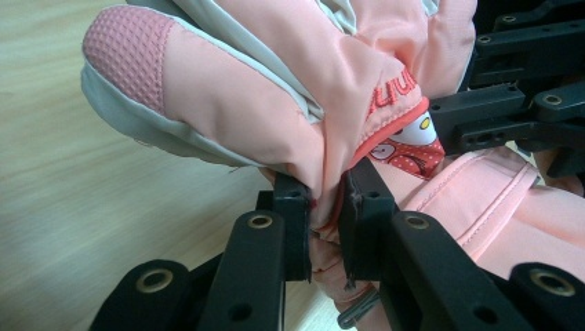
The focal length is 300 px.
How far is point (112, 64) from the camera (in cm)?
7.1
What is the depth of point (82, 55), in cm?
24.0
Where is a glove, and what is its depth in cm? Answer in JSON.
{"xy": [276, 90], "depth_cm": 8.1}
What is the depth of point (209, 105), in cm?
7.7
